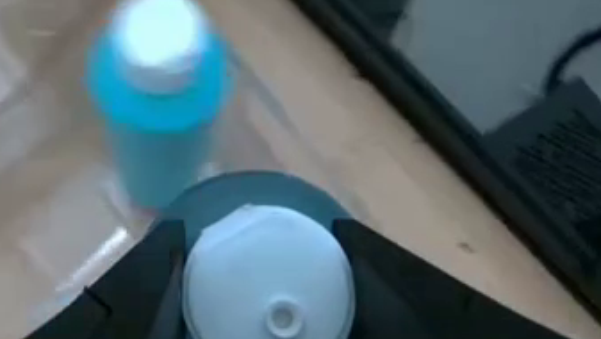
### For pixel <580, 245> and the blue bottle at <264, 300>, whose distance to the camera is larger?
Pixel <580, 245>

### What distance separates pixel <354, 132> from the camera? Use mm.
~363 mm

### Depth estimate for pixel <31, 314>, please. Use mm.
~293 mm

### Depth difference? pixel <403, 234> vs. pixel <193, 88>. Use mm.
~158 mm

